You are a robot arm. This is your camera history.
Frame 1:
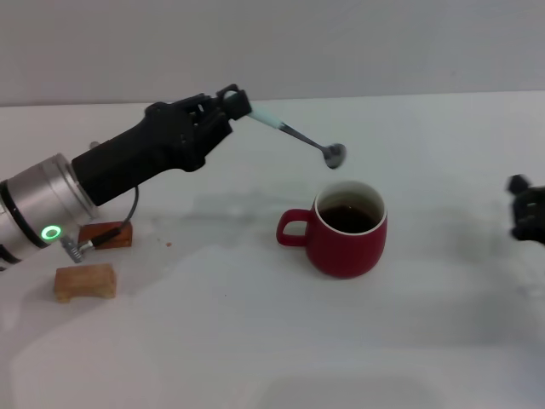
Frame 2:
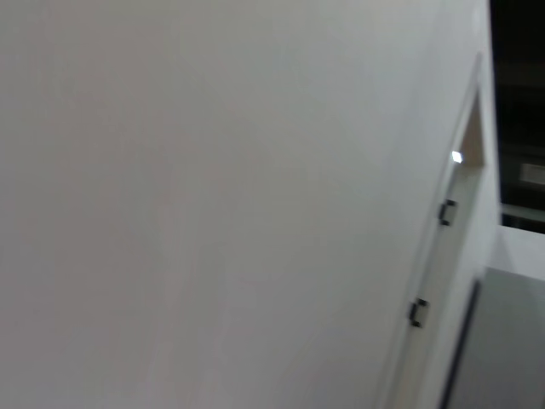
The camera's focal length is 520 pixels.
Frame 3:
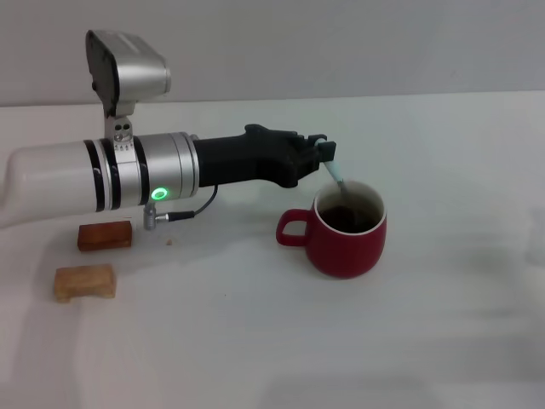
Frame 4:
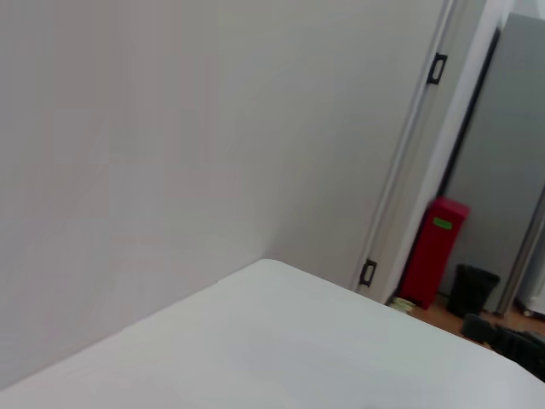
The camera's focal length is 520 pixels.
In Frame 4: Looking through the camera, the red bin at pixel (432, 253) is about 258.7 centimetres away.
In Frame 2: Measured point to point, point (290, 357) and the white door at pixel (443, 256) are 155.2 centimetres apart.
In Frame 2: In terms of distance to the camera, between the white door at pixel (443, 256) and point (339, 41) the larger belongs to the white door at pixel (443, 256).
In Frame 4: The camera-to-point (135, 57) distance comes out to 38.0 centimetres.
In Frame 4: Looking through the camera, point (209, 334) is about 52.8 centimetres away.
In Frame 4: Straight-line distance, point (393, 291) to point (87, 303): 229.0 centimetres.
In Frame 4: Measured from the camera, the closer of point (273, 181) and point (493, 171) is point (273, 181).
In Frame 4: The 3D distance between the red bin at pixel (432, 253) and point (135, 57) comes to 241.4 centimetres.
